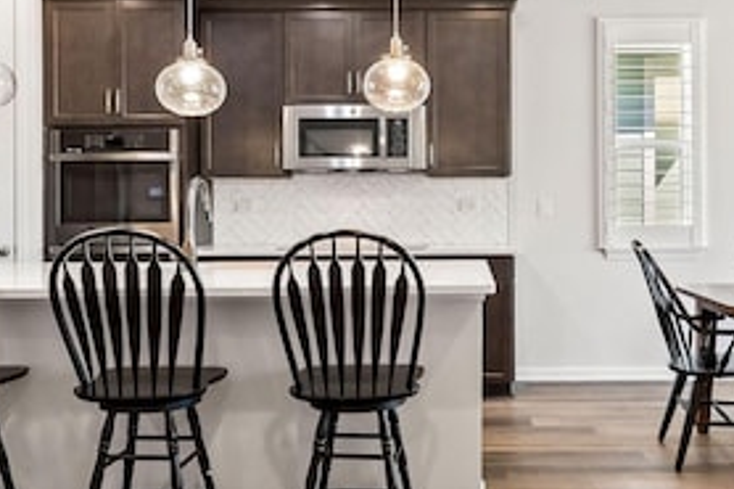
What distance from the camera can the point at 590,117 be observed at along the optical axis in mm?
6420

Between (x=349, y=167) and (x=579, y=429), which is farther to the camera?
(x=349, y=167)

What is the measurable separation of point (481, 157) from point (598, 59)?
1023mm

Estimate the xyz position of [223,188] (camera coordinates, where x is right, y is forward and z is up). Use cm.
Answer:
(-89, 661, 35)

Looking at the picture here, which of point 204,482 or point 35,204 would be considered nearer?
point 204,482

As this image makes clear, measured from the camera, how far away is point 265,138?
6311 millimetres

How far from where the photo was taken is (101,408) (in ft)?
11.1

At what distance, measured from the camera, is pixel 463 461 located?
3576 mm

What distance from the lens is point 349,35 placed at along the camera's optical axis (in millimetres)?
6211

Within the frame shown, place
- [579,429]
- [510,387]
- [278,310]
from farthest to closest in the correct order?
[510,387], [579,429], [278,310]

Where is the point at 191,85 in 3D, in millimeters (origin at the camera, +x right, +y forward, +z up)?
(-675, 4123, 620)

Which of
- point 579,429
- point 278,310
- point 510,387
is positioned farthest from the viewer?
point 510,387

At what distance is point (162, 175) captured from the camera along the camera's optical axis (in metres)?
6.09

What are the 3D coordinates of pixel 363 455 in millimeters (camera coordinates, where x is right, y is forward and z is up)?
(-6, 3337, -674)

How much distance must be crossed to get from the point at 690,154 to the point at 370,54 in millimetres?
2097

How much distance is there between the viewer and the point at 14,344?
3707 millimetres

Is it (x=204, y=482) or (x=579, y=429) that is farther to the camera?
(x=579, y=429)

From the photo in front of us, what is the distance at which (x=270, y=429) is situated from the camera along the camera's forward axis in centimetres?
364

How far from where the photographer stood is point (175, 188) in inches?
239

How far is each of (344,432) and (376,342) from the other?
20.2 inches

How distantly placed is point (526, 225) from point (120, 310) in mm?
3623

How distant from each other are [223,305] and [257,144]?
111 inches

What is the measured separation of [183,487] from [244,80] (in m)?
3.27
